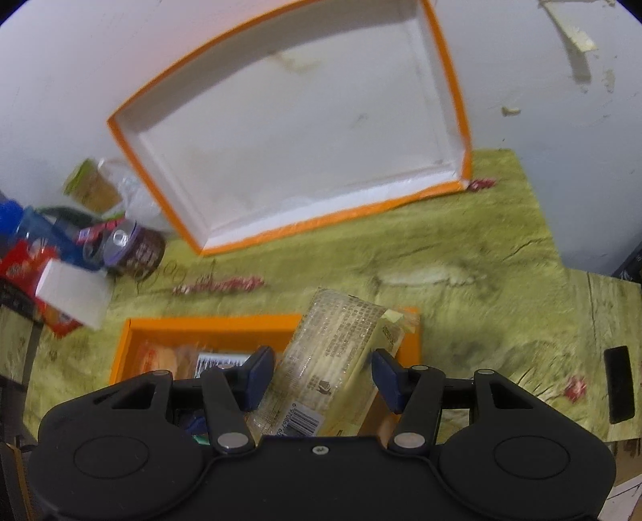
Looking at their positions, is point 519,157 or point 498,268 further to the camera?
point 519,157

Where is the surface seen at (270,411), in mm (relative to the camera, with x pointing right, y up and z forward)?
(-24, -61, 130)

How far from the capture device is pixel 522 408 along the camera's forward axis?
0.061 m

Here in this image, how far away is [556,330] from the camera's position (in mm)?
229

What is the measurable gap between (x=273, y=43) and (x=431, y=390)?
352mm

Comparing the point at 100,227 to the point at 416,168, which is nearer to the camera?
the point at 416,168

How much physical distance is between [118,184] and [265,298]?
30.7 centimetres

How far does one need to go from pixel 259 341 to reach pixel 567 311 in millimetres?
326

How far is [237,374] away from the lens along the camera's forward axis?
0.102 metres

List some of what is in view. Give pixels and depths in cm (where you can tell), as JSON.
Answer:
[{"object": "black slab", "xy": [620, 384]}, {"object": "red packet", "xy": [24, 260]}, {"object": "dark can", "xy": [138, 248], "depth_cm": 45.4}, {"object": "white carton", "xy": [72, 292], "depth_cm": 43.1}, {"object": "white wall", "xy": [541, 100], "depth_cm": 27.4}, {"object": "yellow-green tabletop", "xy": [461, 248], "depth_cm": 31.1}]

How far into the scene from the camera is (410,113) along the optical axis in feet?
1.020

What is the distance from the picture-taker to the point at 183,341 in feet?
1.101

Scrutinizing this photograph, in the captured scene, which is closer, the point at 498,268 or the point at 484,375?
the point at 484,375

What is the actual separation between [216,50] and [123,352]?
407 millimetres

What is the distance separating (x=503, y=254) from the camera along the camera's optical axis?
11.38 inches

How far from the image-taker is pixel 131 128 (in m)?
0.315

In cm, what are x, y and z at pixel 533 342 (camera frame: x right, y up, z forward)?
(20.6, -6.0, 23.4)

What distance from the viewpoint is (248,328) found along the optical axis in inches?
11.48
